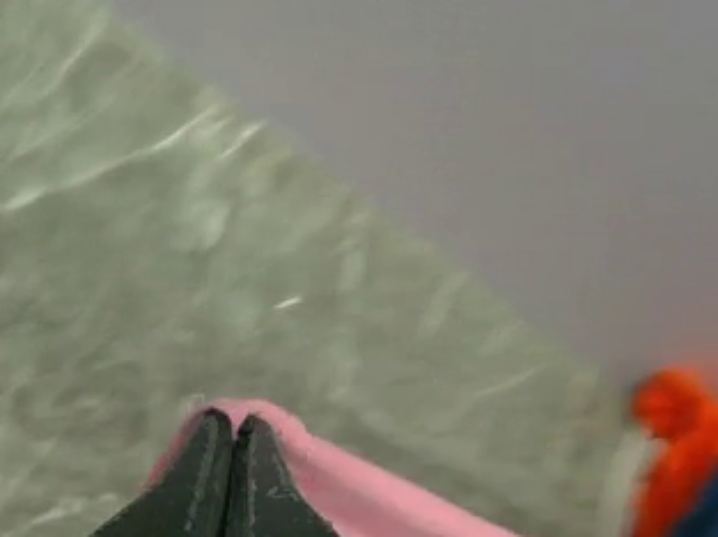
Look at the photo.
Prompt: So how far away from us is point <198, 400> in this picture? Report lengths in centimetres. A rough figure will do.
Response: 45 centimetres

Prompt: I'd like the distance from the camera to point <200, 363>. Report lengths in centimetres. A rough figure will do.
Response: 46 centimetres

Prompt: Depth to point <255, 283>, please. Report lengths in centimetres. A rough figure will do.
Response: 49 centimetres

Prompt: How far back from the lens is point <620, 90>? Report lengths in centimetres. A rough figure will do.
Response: 46 centimetres

